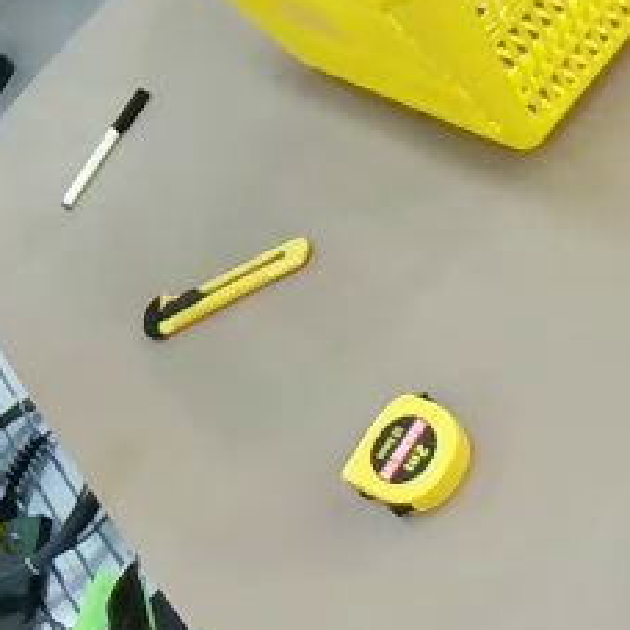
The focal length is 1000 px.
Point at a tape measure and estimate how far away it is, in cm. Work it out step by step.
Position in the image: (410, 460)
Edges: (384, 501), (445, 409)
Apparent size = √((445 − 384)² + (501 − 409)²) = 110 px
Real size ≈ 5.8 cm
Depth = focal length × real size / apparent size = 1000 × 5.8 / 110 = 52.7 cm
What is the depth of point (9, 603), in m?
0.836
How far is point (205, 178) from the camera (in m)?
0.800
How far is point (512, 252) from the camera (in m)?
0.591
